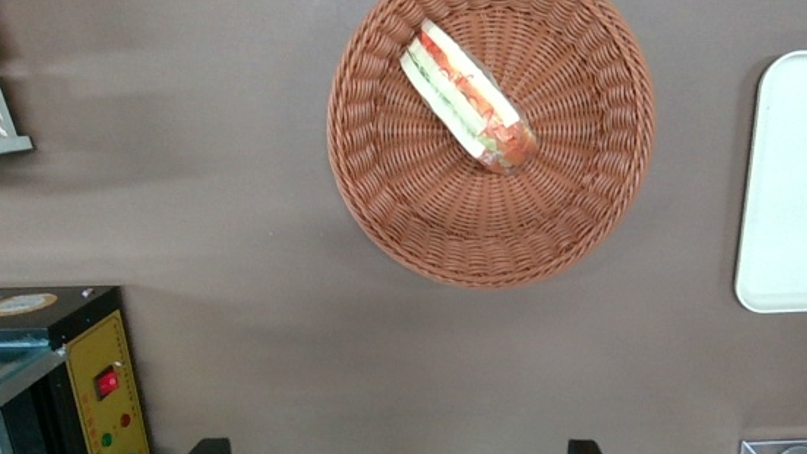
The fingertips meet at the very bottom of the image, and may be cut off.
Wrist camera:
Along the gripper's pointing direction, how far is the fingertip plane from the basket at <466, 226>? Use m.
about 0.425 m
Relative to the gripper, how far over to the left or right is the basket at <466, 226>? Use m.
0.035 m right
